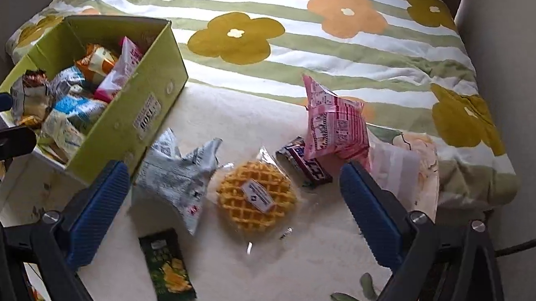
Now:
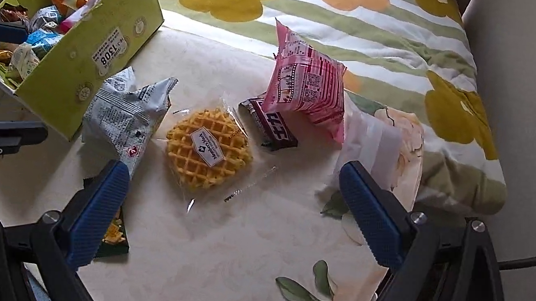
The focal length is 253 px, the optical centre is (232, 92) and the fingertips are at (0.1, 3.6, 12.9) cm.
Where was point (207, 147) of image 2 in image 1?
[258, 196]
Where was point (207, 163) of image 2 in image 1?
[260, 209]
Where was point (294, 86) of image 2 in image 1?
[328, 133]
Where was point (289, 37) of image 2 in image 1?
[314, 87]
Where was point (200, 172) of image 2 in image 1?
[254, 218]
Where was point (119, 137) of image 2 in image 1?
[179, 199]
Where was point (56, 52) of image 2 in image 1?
[102, 126]
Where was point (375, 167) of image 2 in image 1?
[401, 188]
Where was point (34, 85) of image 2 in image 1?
[83, 159]
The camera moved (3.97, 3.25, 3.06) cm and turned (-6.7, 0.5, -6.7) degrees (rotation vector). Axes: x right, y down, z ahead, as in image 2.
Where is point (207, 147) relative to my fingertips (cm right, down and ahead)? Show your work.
Same point in image 1: (258, 196)
Lens distortion: small
Without the rotation = (258, 196) rotated by (6.7, -0.5, 6.7) degrees = (245, 165)
Disparity in x = 245 - 207 = 38 px
Pixels from centre = 245 - 232 = 13 px
Depth = (focal length * move right - pixels from centre * move ahead) / disparity = (253 * 3.97 - 13 * 3.06) / 38 = (1004.41 - 39.78) / 38 = 964.63 / 38 = 25.4 cm
Right of the camera = (x - centre x) * depth / focal length = (207 - 232) * 25.4 / 253 = -2.5 cm
Down from the camera = (y - centre y) * depth / focal length = (147 - 92) * 25.4 / 253 = 5.5 cm
Offset = (right, down, depth) - fingertips = (-2.5, 5.5, 25.4) - (0.1, 3.6, 12.9) = (-2.6, 1.9, 12.5) cm
Between the fingers? no
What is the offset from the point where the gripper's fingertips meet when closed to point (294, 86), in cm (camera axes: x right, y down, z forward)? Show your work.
Same point in image 1: (328, 133)
Lens distortion: too large to triangulate
Depth by eye: about 23.8 cm
Right of the camera: about 6.0 cm
Down from the camera: about -0.6 cm
Offset = (right, down, depth) - fingertips = (6.0, -0.6, 23.8) - (0.1, 3.6, 12.9) = (5.9, -4.2, 10.9) cm
Between the fingers? no
